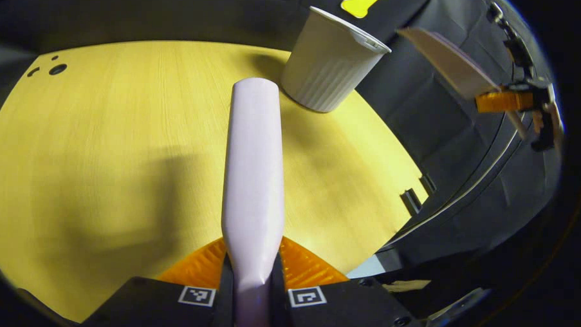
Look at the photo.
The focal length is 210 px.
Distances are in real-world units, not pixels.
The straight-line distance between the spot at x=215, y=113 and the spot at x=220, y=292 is 36.2 centimeters.
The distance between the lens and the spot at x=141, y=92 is 30.7 centimeters.
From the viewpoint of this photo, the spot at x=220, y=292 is 7.5 centimeters away.
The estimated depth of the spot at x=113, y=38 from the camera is 31.8 centimeters.
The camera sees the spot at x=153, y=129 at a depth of 28.3 centimeters.
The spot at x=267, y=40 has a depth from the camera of 60.6 centimeters.
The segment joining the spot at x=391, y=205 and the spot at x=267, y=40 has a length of 71.0 centimeters.
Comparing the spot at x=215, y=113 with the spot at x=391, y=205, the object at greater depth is the spot at x=391, y=205.
